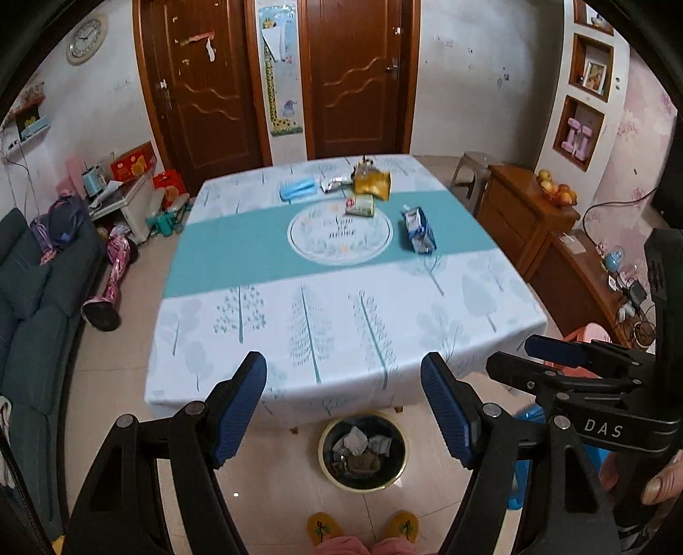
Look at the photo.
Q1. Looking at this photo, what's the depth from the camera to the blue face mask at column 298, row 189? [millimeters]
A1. 565 millimeters

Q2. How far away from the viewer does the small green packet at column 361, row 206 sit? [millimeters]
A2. 517 millimeters

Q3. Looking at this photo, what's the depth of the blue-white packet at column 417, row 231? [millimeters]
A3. 416 millimeters

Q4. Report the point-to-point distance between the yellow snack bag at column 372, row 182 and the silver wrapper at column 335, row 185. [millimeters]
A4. 97 millimeters

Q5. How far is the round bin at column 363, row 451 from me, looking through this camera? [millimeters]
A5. 703 millimeters

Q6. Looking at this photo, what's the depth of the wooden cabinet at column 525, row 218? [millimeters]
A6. 1052 millimeters

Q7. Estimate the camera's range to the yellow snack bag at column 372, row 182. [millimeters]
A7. 542 millimeters

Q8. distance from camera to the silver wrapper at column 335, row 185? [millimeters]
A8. 592 millimeters

